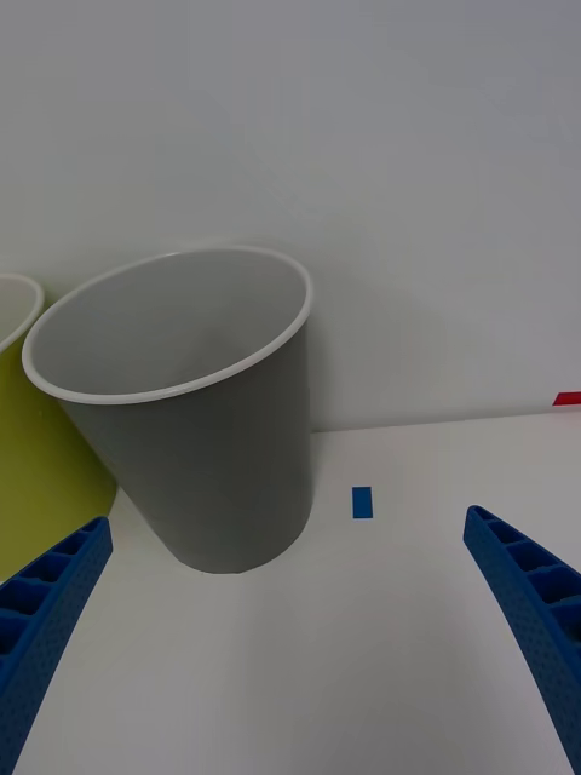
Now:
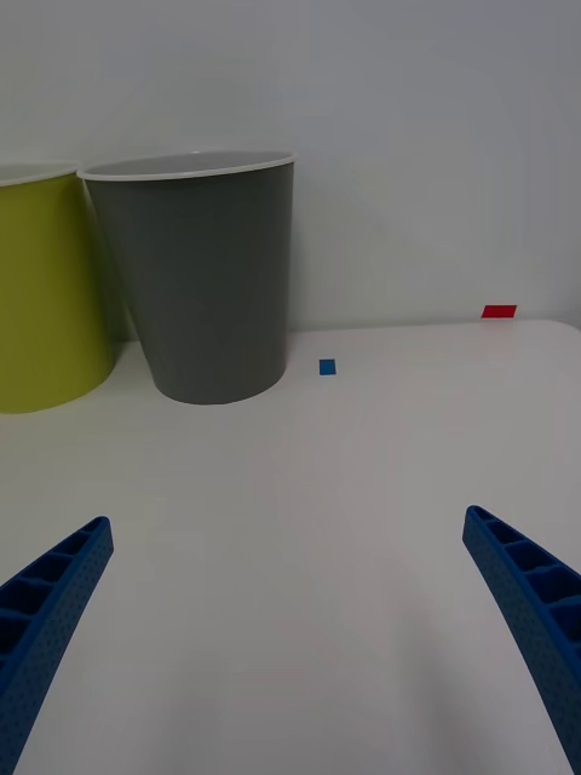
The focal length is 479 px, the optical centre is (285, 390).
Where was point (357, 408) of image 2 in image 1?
[400, 584]
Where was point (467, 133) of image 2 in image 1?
[550, 204]
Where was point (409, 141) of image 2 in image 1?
[468, 218]
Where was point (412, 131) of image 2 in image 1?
[472, 206]
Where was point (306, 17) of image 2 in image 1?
[322, 74]
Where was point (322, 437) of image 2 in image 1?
[357, 641]
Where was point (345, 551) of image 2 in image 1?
out of view
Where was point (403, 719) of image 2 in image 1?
out of view
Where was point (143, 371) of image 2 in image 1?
hidden
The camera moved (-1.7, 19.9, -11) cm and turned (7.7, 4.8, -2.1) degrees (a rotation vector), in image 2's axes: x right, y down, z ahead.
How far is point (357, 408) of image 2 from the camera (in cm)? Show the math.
Match in image 1: (400, 584)
Lens distortion: small
Corrected for the turn = (400, 584) rotated by (-7.7, -4.8, 2.1) degrees = (356, 663)
Shift in y = 663 − 408 = 255 px
Pixels from centre = 663 − 390 = 273 px
Depth = (focal length × move down − pixels from centre × move ahead) / shift = (479 × 19.9 − 273 × (-11)) / 255 = (9532.1 − (-3003)) / 255 = 12535.1 / 255 = 49.2 cm
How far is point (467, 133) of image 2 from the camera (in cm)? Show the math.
Match in image 1: (550, 204)
Lens distortion: small
Corrected for the turn = (550, 204) rotated by (-7.7, -4.8, 2.1) degrees = (496, 289)
Shift in y = 289 − 133 = 156 px
Pixels from centre = 289 − 390 = -101 px
Depth = (focal length × move down − pixels from centre × move ahead) / shift = (479 × 19.9 − (-101) × (-11)) / 156 = (9532.1 − 1111) / 156 = 8421.1 / 156 = 54.0 cm
